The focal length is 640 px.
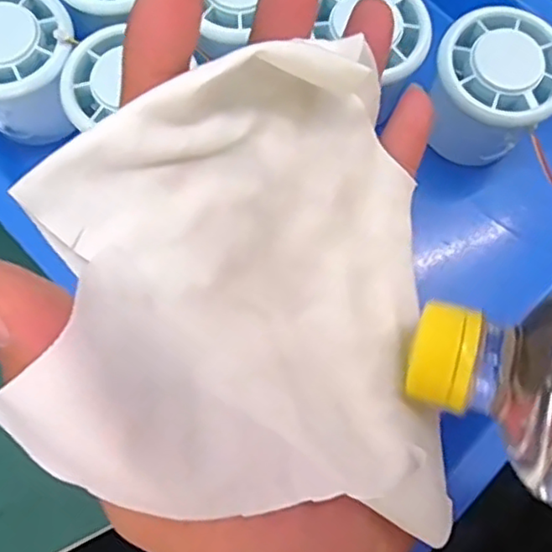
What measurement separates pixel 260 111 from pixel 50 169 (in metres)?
0.06

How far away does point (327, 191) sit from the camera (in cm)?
19.5

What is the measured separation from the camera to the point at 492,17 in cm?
27.3

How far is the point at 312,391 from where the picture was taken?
178 millimetres

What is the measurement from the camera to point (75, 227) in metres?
0.15

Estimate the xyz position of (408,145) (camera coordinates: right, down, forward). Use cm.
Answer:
(4.4, -4.3, 20.8)

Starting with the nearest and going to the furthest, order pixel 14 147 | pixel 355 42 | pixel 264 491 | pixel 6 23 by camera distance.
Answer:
pixel 264 491, pixel 355 42, pixel 6 23, pixel 14 147

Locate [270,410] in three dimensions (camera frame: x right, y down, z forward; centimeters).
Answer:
(-0.1, 3.2, 16.0)

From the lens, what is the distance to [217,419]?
14.8 centimetres

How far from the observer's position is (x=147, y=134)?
0.15 metres

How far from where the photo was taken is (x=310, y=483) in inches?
5.98

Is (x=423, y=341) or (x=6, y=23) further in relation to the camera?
(x=6, y=23)

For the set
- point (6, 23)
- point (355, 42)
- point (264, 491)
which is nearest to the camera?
point (264, 491)

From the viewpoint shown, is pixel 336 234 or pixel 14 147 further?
pixel 14 147

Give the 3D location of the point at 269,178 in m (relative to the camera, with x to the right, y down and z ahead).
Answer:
(-0.002, -0.028, 0.182)

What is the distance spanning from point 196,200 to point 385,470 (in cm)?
9.0

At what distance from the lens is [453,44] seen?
271 mm

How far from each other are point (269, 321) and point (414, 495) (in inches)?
2.51

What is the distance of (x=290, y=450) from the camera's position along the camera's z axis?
15.4 centimetres

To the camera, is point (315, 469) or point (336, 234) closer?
point (315, 469)

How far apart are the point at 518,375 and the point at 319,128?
94 millimetres

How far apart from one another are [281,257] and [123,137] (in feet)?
0.20

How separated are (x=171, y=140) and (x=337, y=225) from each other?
64mm
